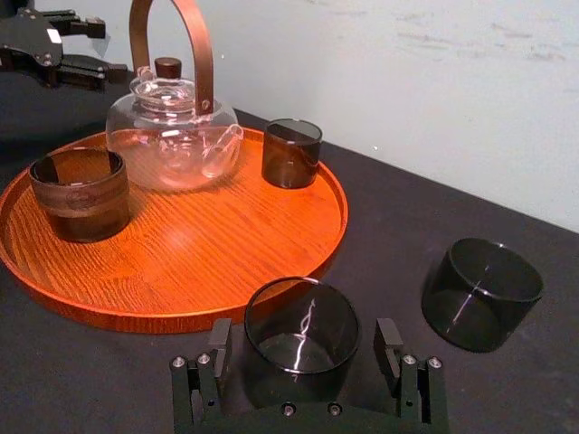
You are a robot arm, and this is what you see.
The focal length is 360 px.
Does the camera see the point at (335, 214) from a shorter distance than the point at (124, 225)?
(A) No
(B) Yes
(A) No
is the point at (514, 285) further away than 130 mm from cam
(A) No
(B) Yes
(B) Yes
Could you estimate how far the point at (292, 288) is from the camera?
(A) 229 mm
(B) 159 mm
(A) 229 mm
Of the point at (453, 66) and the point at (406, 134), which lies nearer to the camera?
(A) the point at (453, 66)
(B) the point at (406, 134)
(A) the point at (453, 66)
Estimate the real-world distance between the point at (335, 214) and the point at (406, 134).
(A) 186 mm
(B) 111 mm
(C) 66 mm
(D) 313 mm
(A) 186 mm
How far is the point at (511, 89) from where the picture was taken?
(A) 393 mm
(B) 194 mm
(A) 393 mm
